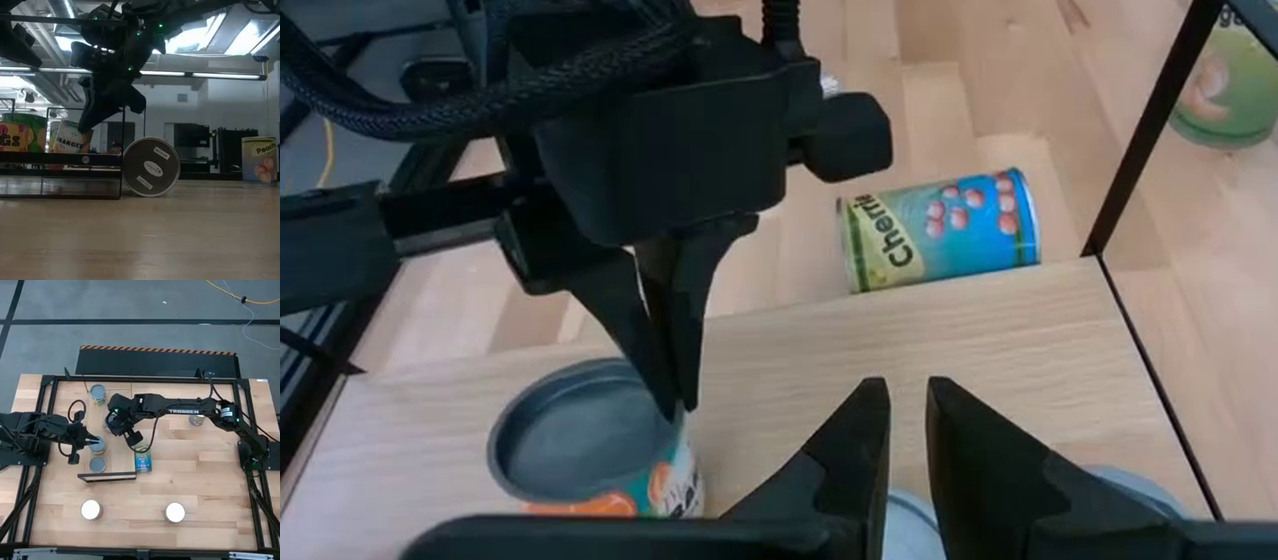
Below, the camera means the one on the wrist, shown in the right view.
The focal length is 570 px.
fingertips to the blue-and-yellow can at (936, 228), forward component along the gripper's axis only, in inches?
The blue-and-yellow can at (936, 228) is 7.3 inches ahead.
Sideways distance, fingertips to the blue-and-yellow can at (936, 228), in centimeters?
Probably 3.2 centimeters to the right.
